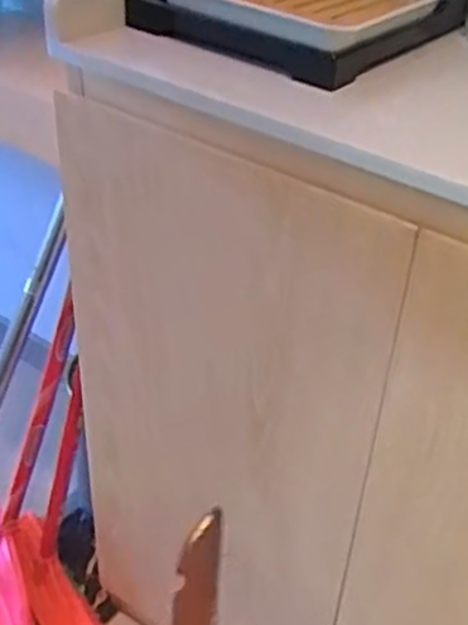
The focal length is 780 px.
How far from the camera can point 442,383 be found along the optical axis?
0.59m

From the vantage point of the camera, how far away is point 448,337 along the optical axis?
567mm

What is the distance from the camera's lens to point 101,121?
2.288 feet

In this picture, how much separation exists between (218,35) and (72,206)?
0.769 ft

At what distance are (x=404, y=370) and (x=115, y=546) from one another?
0.59 meters

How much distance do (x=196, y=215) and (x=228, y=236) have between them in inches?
1.53

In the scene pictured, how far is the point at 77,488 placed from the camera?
4.199 ft

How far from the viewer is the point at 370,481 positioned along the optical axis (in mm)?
686

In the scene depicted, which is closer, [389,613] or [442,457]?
[442,457]

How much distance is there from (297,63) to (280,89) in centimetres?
2.9

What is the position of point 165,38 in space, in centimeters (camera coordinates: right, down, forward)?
(-5.7, -23.8, 70.1)

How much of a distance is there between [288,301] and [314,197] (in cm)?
12.2

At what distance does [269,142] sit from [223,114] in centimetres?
4.1

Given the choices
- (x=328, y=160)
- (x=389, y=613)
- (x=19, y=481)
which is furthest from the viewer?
(x=19, y=481)

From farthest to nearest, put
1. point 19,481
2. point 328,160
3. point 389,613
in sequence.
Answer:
point 19,481
point 389,613
point 328,160

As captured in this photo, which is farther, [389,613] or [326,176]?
[389,613]

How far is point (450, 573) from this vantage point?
66.6cm

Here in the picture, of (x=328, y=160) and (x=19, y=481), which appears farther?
(x=19, y=481)

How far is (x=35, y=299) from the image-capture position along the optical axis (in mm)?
961

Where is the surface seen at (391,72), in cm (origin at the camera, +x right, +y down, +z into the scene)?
(14.4, -21.6, 70.4)

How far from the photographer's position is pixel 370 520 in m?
0.71

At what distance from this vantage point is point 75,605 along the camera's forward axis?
116.3 centimetres

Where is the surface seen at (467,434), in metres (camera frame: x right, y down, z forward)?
(0.182, 0.095, 0.590)
